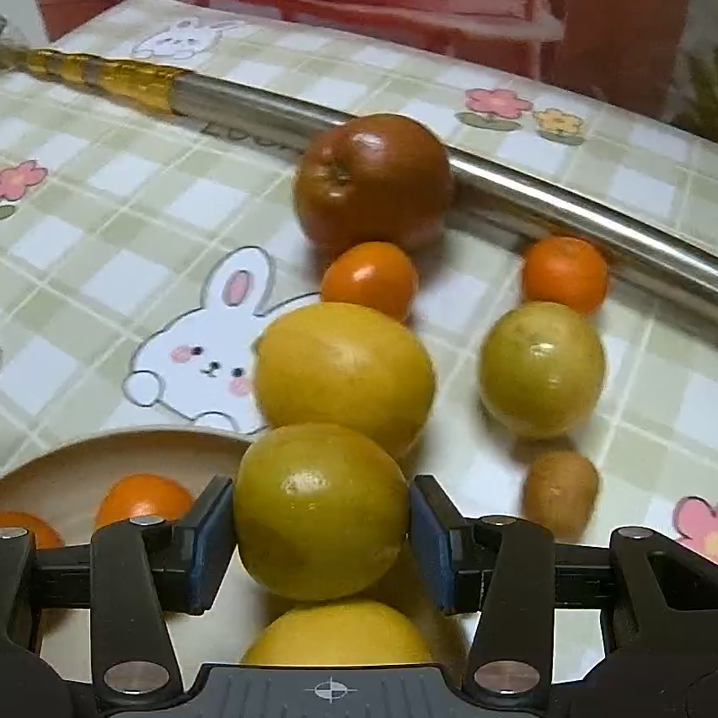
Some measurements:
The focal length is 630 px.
> Could you figure out which of the metal pole at (x=689, y=254) and the yellow-green citrus at (x=320, y=511) is farther away?
The metal pole
> How far is the yellow fruit at (x=336, y=634) from me, looking through this camera?
Roughly 137mm
> If I'm looking through this camera, how far away is the wooden plate at (x=83, y=474)?
Roughly 208mm
> To grasp the apple at (x=372, y=182), what opening width is needed?
Roughly 67mm
> What's the range from the camera to the apple at (x=372, y=182)?
Roughly 239mm
